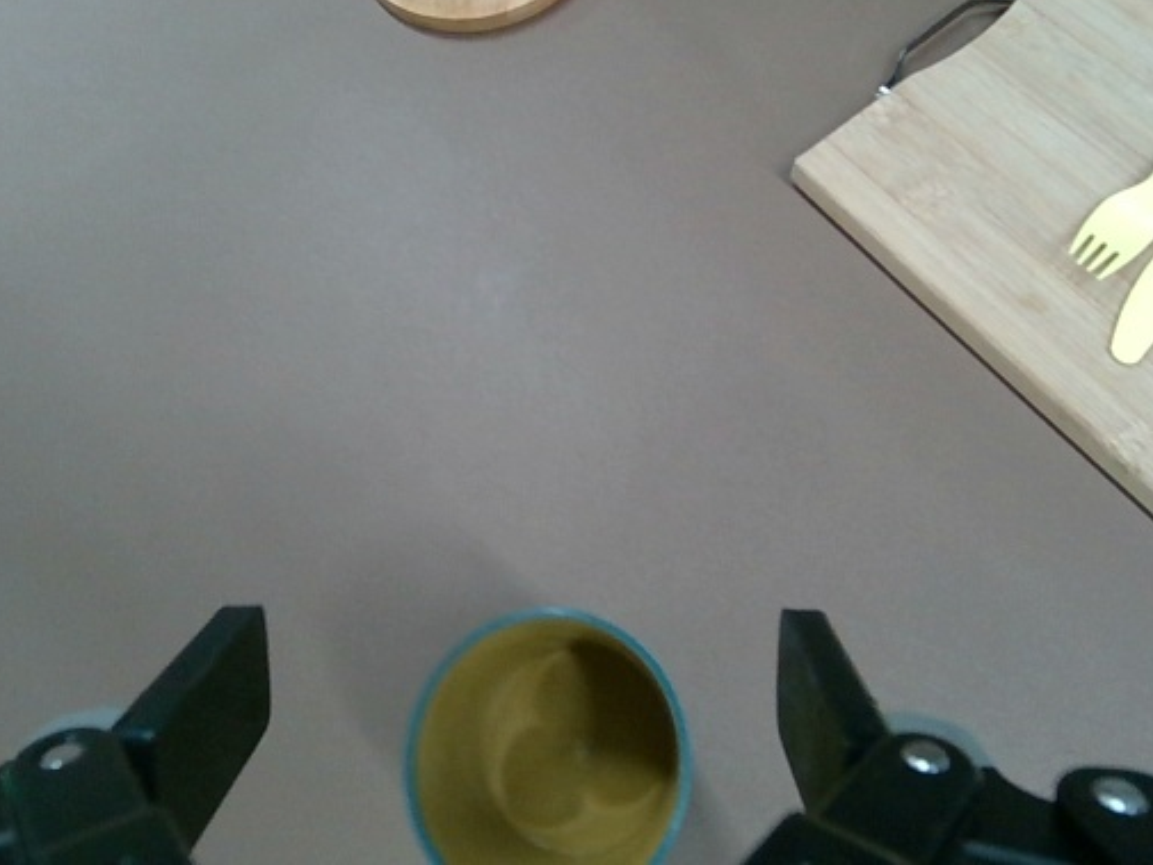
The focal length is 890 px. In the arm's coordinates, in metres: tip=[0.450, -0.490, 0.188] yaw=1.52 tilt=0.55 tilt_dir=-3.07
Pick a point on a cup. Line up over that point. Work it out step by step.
Cup: pixel (551, 740)
Spot straight below the gripper: (594, 711)
Error right in the picture ≈ -0.017 m
Error up in the picture ≈ -0.010 m
Picture right, in the arm's axes = (cos(yaw), sin(yaw)) = (cos(1.52), sin(1.52)) = (0.051, 0.999)
Picture up, in the arm's axes = (-sin(yaw), cos(yaw)) = (-0.999, 0.051)
Move = error right × picture right + error up × picture up = -0.017 × (0.051, 0.999) + (-0.010) × (-0.999, 0.051) = (0.009, -0.017) m
Goal = tip + move = (0.450, -0.490) + (0.009, -0.017) = (0.459, -0.507) m
Distance to move = √(0.009² + (-0.017)²) = 0.019 m
Lined up before moving (within 0.02 m)? 0.019 < 0.02, so yes
